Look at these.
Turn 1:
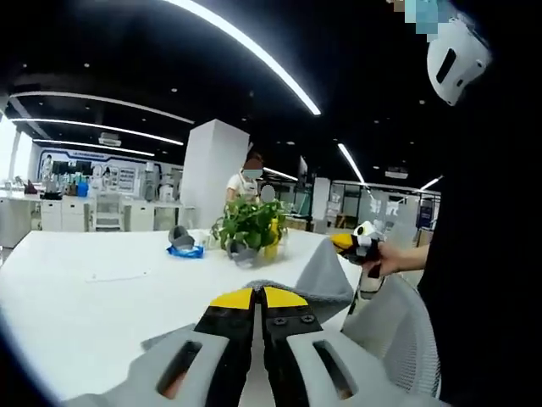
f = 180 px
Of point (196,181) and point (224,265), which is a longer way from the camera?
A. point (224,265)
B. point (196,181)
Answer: B. point (196,181)
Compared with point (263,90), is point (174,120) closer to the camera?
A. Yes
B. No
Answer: B. No
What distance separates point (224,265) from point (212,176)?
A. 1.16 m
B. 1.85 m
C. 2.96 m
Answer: C. 2.96 m
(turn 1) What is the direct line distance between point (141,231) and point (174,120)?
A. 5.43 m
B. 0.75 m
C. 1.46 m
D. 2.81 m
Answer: D. 2.81 m
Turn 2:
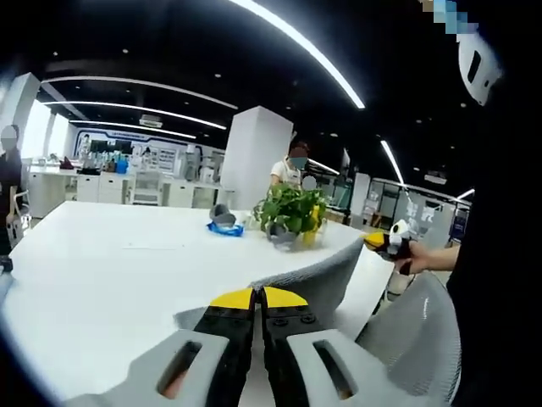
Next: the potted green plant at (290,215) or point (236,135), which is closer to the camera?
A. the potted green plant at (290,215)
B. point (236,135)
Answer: A. the potted green plant at (290,215)
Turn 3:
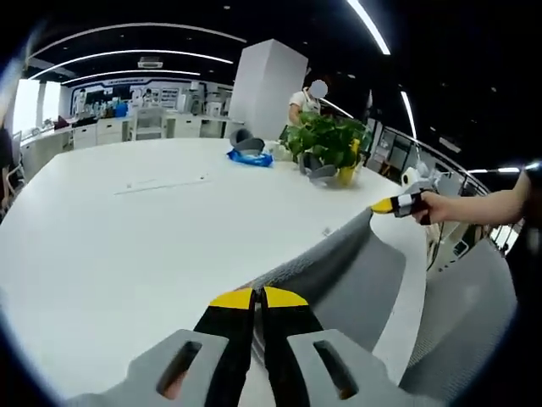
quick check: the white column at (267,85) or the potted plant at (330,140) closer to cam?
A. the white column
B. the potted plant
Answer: B. the potted plant
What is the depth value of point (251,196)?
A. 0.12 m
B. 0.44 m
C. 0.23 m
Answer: B. 0.44 m
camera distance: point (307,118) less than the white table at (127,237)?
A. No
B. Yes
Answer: A. No
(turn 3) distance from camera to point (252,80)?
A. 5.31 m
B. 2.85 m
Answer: B. 2.85 m
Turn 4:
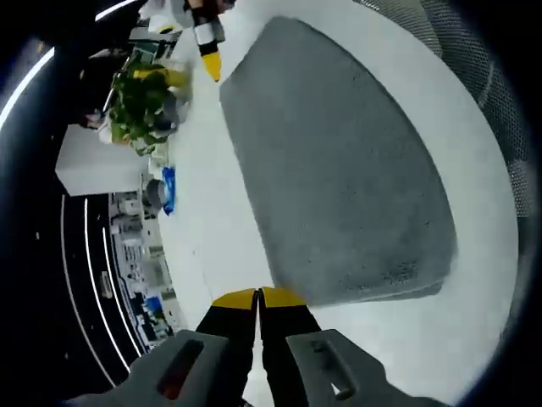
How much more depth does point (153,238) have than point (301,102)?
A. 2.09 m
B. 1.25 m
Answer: A. 2.09 m
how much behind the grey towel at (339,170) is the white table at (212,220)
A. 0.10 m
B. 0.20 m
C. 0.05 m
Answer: B. 0.20 m
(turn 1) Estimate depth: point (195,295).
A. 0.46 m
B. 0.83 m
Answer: A. 0.46 m
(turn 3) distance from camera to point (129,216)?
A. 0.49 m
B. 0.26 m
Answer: B. 0.26 m
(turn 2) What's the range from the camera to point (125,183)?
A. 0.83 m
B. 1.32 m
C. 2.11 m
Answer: C. 2.11 m
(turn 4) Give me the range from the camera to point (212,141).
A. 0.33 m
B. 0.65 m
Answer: A. 0.33 m
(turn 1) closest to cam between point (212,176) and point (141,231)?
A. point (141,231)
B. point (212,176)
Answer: A. point (141,231)
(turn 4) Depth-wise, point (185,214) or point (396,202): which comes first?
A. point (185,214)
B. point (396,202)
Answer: B. point (396,202)
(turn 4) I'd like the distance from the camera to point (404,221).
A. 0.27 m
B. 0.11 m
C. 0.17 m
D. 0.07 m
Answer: B. 0.11 m
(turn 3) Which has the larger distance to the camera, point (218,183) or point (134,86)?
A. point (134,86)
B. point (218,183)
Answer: A. point (134,86)
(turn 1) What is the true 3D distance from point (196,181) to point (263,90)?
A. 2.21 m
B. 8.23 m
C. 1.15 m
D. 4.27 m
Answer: A. 2.21 m
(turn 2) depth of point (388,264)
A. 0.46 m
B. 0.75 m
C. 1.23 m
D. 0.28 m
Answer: B. 0.75 m
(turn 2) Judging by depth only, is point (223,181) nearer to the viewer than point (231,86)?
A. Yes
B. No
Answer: B. No
